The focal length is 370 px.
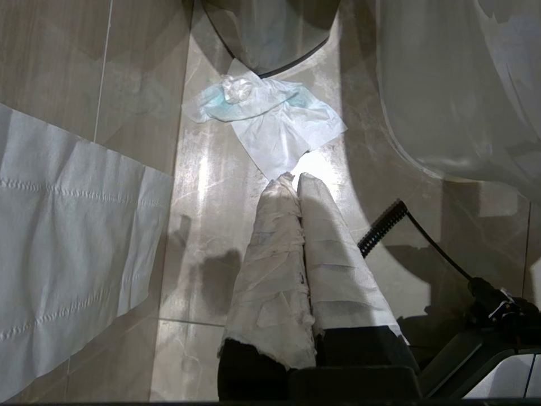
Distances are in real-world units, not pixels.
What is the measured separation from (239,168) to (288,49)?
21.2cm

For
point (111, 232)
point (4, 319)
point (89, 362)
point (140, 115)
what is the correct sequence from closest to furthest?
point (4, 319) < point (111, 232) < point (89, 362) < point (140, 115)

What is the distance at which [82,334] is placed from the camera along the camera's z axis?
186mm

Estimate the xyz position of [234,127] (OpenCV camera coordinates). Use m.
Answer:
(-0.065, -0.134, 0.641)

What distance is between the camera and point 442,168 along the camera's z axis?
615 mm

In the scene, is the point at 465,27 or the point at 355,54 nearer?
the point at 465,27

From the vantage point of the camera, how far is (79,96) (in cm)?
31.9

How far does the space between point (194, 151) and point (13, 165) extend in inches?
20.51

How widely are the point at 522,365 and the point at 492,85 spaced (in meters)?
0.281

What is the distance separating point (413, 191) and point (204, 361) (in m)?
0.467

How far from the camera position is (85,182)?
0.563ft

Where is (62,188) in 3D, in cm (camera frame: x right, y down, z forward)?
(-9.0, -0.7, 15.4)

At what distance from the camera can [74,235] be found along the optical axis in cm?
16.7

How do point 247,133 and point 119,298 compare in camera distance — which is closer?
point 119,298

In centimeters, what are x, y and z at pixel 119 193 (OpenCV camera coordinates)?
(-8.8, -0.6, 20.8)

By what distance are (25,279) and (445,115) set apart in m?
0.525

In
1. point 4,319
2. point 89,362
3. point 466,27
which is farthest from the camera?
point 89,362

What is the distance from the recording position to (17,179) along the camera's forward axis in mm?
127

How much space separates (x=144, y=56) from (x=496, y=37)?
0.383 meters

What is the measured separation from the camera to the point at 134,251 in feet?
0.811

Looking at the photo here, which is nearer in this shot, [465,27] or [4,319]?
[4,319]

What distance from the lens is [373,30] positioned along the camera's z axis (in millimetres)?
664

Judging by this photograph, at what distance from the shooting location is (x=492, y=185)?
645mm
